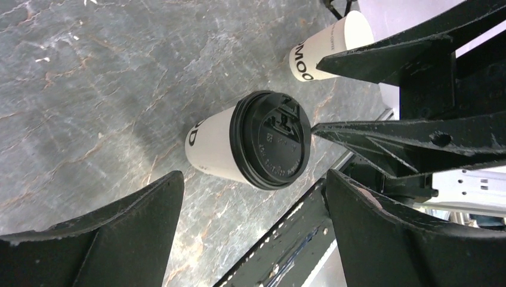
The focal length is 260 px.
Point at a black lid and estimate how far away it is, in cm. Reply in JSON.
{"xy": [269, 122], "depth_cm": 21.6}
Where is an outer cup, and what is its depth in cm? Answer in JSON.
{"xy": [348, 35], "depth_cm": 34.4}
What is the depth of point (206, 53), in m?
0.32
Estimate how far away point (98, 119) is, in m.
0.24
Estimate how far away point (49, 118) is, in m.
0.21
